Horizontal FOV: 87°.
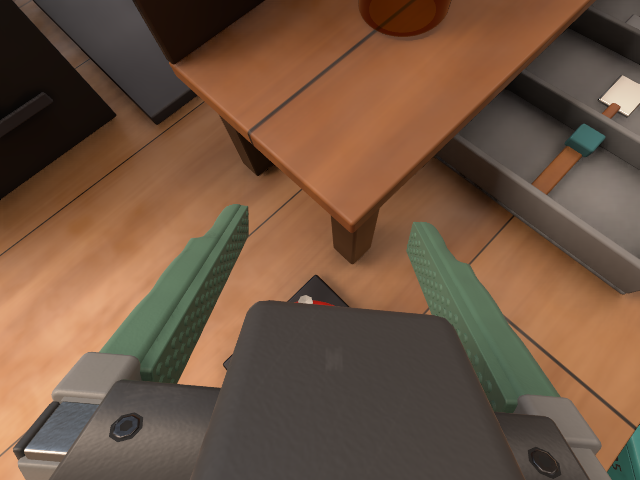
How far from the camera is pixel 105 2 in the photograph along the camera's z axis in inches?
14.60

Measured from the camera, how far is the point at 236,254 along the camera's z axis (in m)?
0.146

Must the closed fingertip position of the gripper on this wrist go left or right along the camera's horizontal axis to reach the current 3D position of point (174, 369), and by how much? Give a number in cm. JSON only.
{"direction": "left", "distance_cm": 4.2}

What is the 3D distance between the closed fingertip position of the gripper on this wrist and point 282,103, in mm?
72

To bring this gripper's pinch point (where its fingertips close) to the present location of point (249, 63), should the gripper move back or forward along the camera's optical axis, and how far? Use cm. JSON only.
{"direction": "forward", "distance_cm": 2.2}

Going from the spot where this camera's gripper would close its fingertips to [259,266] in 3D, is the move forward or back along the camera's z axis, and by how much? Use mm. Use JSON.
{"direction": "forward", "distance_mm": 98}

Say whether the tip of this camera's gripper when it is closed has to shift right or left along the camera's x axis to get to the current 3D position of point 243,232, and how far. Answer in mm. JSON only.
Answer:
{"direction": "left", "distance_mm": 40}

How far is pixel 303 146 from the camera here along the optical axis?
6.64 inches

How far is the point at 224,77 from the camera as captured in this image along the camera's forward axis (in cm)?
18.8

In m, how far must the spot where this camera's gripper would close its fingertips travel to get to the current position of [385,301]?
0.106

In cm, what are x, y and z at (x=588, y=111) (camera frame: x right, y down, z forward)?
(21.2, -10.2, 26.6)

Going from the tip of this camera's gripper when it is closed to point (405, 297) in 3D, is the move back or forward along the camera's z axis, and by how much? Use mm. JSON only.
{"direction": "forward", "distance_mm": 82}

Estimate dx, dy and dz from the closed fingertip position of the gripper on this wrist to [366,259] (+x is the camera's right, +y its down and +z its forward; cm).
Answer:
(3.2, 2.1, 9.4)

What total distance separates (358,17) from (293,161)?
0.339 ft

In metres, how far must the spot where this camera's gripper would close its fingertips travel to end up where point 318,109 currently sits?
0.063

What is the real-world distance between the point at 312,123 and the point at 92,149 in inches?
10.11

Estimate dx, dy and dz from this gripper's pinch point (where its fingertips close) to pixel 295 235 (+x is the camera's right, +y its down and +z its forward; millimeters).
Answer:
(-25, 2, 105)

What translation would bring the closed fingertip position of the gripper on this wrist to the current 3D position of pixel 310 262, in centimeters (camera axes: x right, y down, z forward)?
(-1.2, 2.3, 9.6)

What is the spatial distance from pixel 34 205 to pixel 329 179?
294 mm

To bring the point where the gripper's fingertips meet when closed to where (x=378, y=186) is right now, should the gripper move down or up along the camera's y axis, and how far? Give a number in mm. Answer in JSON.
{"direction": "up", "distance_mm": 19}
